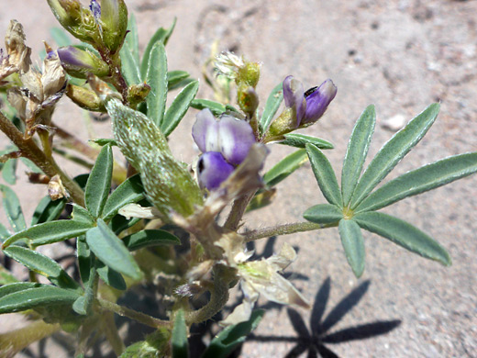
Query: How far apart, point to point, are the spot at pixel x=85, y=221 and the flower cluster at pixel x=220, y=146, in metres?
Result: Approx. 0.027 m
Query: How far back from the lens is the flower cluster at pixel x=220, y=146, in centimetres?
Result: Approx. 9.3 cm
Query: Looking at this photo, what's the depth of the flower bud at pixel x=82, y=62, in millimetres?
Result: Approx. 98 mm
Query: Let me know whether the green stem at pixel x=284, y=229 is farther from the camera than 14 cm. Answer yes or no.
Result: No
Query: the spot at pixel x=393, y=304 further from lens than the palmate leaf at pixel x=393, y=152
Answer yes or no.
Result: Yes
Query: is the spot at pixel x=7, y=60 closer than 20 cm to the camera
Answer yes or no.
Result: Yes
